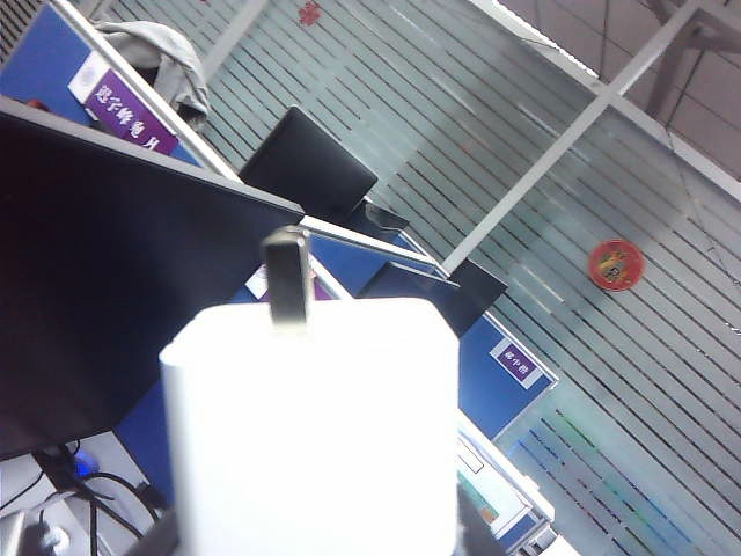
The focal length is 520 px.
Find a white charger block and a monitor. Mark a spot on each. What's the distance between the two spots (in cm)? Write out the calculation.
White charger block: at (313, 434), depth ≈ 8.0 cm
Monitor: at (299, 165), depth ≈ 121.7 cm
Gap across the image ≈ 33.8 cm
Depth gap = 121.7 - 8.0 = 113.7 cm
Distance = sqrt(gap across the image^2 + depth gap^2) = sqrt(33.8^2 + 113.7^2) = 118.6 cm
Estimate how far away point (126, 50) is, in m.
1.872
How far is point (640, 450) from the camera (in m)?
1.493
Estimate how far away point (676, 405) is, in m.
1.475
